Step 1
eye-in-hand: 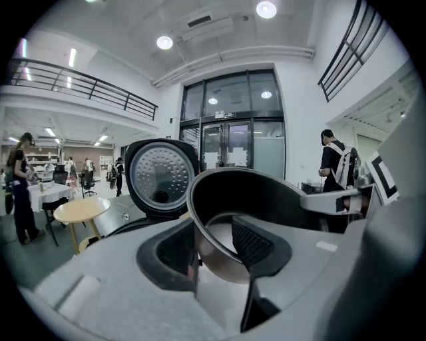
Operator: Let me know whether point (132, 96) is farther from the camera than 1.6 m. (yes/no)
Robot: Yes
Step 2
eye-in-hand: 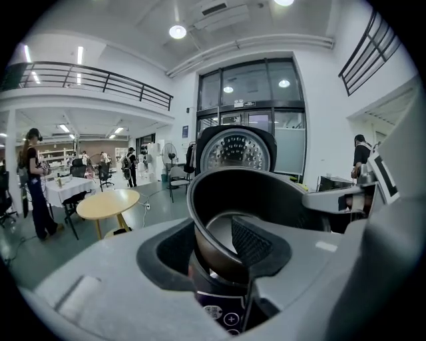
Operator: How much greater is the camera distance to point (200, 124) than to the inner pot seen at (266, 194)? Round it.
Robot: 3.4 m
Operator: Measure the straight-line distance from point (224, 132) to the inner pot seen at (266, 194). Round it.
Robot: 0.2 m
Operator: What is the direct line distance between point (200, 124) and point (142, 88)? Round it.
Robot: 2.5 m
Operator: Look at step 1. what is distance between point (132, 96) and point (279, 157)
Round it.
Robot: 5.3 m
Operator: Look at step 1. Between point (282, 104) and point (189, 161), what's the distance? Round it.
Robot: 3.3 m
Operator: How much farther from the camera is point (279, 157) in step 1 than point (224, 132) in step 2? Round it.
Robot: 2.2 m
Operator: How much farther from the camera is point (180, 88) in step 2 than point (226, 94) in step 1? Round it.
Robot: 0.5 m
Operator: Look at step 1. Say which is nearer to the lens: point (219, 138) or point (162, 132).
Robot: Point (219, 138)
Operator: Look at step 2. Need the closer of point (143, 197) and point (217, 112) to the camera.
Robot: Point (143, 197)
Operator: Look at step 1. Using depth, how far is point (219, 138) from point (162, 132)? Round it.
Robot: 2.3 m
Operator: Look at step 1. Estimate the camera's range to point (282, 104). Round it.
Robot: 2.2 m
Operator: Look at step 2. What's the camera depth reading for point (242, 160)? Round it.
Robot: 0.3 m
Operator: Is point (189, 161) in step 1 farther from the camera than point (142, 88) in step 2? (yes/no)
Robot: No
